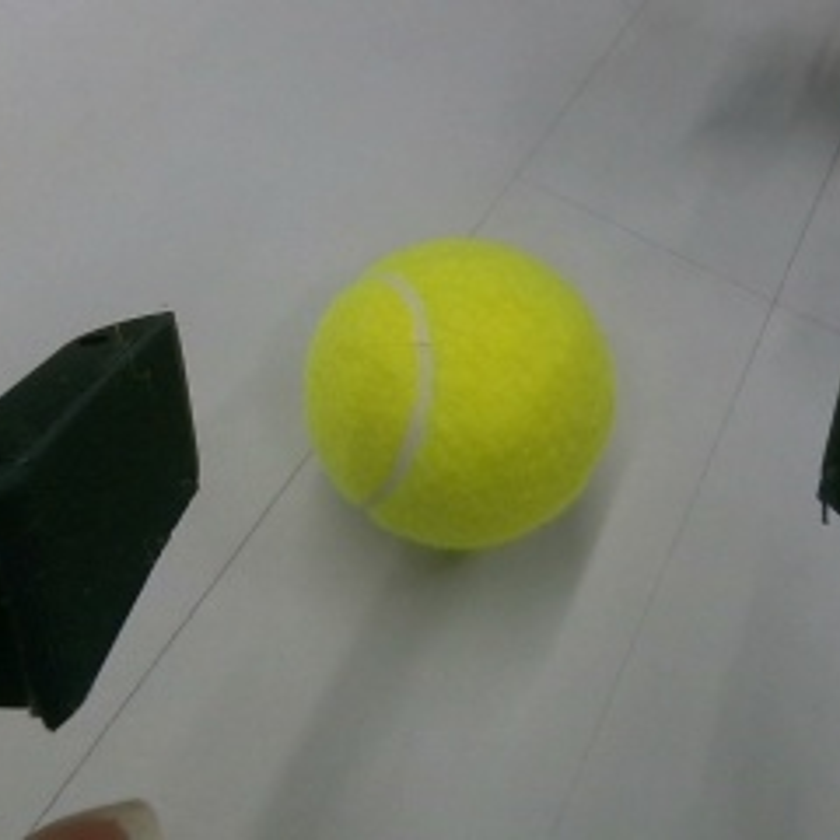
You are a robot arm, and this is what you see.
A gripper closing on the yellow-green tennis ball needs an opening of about 61 millimeters.
